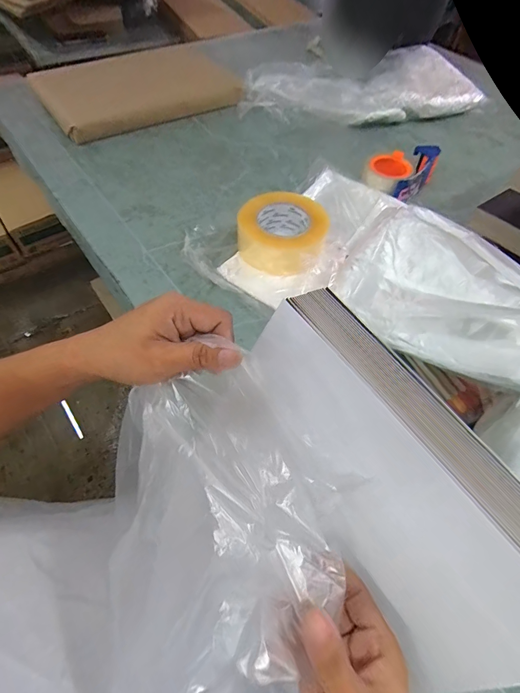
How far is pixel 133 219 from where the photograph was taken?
0.590 metres

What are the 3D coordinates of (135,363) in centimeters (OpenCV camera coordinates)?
(-8.4, 1.2, 23.7)

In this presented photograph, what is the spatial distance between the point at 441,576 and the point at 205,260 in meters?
0.458

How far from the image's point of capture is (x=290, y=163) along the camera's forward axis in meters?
0.736

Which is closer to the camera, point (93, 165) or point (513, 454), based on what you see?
point (513, 454)

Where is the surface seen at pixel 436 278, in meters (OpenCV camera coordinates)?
(0.197, -0.075, 0.393)

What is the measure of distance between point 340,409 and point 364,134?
2.550 feet

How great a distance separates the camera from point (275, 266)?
52.9cm

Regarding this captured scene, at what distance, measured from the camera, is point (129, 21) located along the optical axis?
1.587m

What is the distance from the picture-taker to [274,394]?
0.821 ft

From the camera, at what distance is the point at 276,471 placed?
238 millimetres

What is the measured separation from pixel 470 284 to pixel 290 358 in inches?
9.14

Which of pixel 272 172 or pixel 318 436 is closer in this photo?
pixel 318 436

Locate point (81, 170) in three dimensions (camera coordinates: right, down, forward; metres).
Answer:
(-0.351, -0.345, 0.693)

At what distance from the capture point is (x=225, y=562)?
20.9 cm

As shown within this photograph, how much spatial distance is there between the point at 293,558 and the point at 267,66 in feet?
3.341

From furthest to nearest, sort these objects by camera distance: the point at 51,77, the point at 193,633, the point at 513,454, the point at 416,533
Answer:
the point at 51,77, the point at 513,454, the point at 416,533, the point at 193,633

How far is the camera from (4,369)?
0.875 feet

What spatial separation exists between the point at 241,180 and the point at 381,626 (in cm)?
66.3

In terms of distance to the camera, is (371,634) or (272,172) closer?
(371,634)

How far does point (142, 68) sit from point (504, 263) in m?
1.083

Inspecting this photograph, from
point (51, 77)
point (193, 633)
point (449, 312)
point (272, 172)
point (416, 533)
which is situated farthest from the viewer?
point (51, 77)

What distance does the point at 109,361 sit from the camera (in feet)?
0.785
